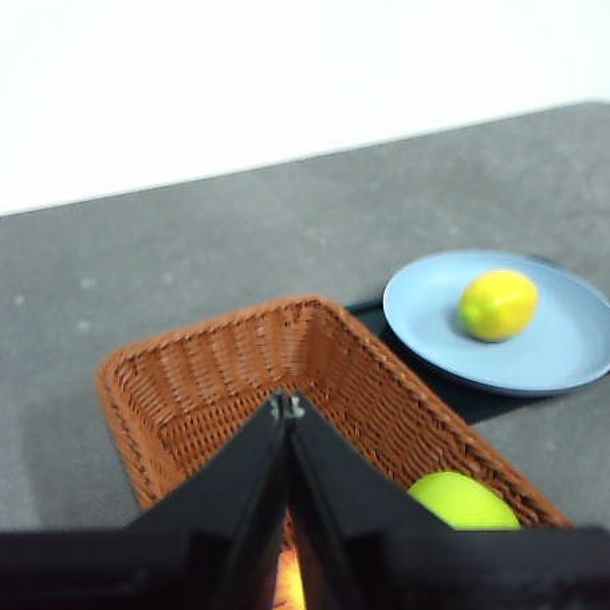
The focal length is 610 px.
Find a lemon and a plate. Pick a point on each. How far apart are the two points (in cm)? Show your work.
Lemon: at (499, 303), depth ≈ 50.6 cm
Plate: at (565, 349), depth ≈ 52.3 cm
Difference across the image ≈ 7.3 cm
Depth difference = 52.3 − 50.6 = 1.7 cm
Straight-line distance = √(difference across the image² + depth difference²) = √(7.3² + 1.7²) = 7.5 cm
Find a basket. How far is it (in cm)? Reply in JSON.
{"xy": [209, 376], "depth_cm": 46.7}
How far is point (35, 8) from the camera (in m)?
0.631
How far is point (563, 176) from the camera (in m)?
0.821
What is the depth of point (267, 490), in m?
0.100
